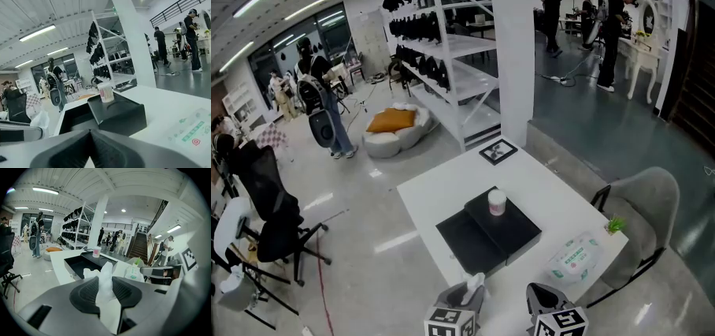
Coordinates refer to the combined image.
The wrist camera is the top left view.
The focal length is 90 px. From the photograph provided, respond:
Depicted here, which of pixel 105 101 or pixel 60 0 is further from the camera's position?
pixel 60 0

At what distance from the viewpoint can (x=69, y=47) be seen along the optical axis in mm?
4099

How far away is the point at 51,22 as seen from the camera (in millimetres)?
2487

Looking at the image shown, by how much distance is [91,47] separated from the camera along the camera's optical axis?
2.778 metres

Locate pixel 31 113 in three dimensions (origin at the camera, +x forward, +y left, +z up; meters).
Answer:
(2.803, 2.726, -1.131)

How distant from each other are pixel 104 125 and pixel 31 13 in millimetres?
3158

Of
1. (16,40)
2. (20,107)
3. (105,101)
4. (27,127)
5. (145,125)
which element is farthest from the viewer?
(16,40)

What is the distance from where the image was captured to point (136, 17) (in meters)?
1.422

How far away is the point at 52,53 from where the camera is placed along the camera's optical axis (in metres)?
3.908

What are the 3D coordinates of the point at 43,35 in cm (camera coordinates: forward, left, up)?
(305.7, 244.5, 197.9)

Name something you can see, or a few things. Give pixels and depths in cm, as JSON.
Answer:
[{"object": "box", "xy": [109, 113], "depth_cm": 28.5}]

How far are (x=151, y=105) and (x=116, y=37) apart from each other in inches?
62.47

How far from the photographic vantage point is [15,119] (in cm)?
120.4

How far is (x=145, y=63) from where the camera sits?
1.573 m

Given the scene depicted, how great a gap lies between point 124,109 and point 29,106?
3.852 metres

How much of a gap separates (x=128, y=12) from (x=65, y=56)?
360.6 cm

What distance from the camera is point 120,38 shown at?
183.2cm

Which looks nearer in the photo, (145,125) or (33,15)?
(145,125)
